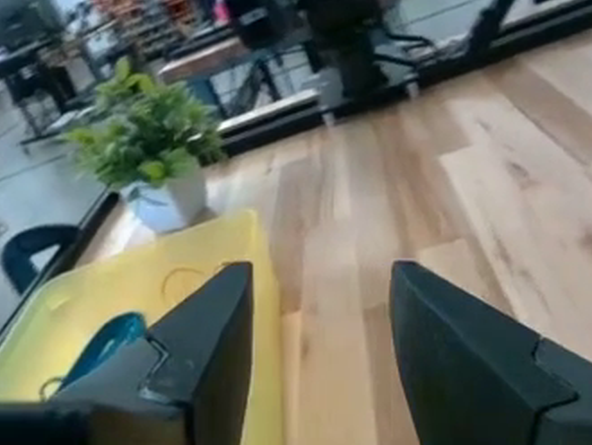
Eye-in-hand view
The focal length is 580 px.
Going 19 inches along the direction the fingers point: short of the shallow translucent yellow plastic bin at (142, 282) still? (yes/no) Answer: no
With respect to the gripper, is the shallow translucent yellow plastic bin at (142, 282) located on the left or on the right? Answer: I'd say left.
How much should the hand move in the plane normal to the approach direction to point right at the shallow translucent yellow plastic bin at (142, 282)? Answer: Shift 4.7 inches to the left and 6.6 inches down.
